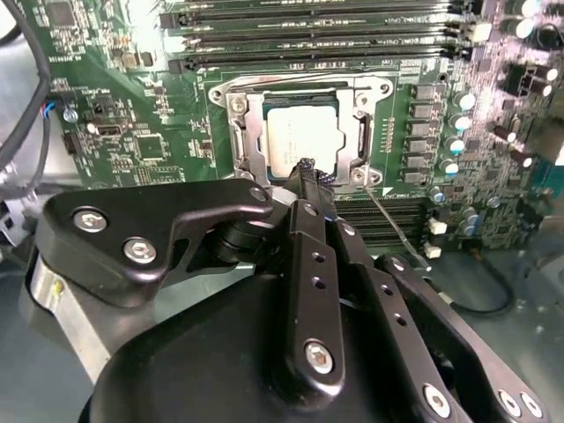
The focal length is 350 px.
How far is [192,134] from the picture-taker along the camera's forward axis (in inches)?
8.24

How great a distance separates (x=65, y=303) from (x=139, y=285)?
17 millimetres

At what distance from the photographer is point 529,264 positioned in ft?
0.70

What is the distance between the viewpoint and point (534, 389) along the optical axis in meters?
0.17

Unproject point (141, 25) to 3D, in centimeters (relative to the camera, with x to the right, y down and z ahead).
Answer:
(-7.2, -9.5, 17.8)

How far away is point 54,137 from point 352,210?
201 millimetres

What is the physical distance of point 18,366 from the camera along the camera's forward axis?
0.632 ft

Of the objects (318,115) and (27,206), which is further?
(27,206)

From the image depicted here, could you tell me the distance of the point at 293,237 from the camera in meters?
0.10

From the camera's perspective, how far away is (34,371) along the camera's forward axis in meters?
0.19

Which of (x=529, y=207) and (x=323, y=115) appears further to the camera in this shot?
(x=529, y=207)

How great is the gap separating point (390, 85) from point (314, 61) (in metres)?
0.04

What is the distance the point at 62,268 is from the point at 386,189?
0.20 m

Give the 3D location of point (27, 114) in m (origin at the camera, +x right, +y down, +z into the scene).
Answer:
(-0.124, -0.047, 0.170)

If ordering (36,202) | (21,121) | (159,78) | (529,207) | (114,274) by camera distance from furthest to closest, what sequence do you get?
1. (36,202)
2. (529,207)
3. (159,78)
4. (21,121)
5. (114,274)

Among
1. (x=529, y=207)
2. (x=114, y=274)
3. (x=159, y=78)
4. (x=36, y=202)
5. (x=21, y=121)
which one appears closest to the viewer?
(x=114, y=274)

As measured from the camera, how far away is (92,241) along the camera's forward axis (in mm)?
67

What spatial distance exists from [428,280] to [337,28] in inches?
6.60

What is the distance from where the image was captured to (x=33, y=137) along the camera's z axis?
0.23 metres

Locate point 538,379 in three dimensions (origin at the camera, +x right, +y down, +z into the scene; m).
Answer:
(0.128, 0.084, 0.171)

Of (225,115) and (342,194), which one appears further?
(342,194)

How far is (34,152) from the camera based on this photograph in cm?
23.0
